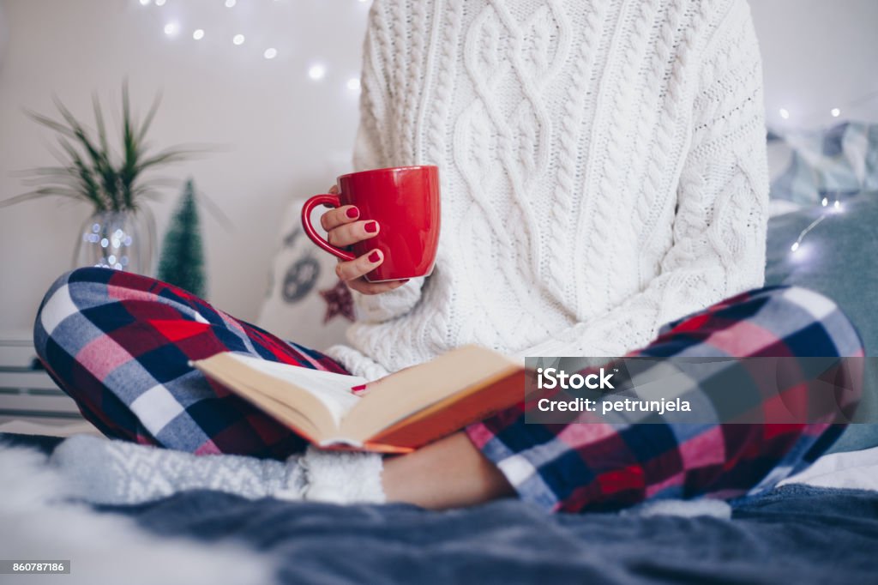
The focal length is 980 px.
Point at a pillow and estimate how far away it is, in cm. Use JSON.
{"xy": [303, 290], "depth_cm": 153.2}
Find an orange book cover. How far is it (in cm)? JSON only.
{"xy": [387, 398], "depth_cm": 69.4}
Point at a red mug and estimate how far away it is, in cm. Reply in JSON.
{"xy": [393, 218], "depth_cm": 86.0}
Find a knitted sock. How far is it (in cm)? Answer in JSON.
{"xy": [213, 472], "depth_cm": 75.1}
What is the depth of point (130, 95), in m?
2.12
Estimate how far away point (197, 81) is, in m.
2.05
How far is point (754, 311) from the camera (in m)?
0.73
